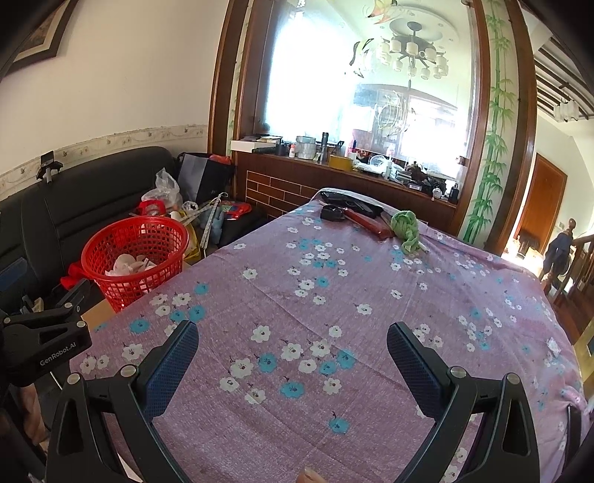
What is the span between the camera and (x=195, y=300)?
0.280 meters

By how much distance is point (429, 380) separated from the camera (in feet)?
0.204

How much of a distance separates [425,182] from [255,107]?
1062 mm

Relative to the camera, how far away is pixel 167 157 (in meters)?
1.096

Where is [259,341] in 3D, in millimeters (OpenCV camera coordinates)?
(-38, 97, 247)

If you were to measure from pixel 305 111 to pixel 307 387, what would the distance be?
1295mm

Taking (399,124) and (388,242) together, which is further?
(399,124)

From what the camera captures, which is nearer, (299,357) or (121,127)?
(299,357)

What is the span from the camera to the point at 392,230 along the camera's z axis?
572mm

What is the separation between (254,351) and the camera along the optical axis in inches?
9.22

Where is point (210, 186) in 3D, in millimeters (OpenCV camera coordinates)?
(-460, -391, 1172)

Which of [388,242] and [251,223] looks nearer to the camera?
[388,242]

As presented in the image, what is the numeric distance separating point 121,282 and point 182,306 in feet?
0.325

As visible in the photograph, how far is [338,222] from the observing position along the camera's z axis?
1.928ft

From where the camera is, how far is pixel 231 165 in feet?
4.000

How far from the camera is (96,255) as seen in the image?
30.5cm

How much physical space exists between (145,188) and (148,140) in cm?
40.7

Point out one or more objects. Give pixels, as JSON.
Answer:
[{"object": "doorway", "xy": [544, 207]}]
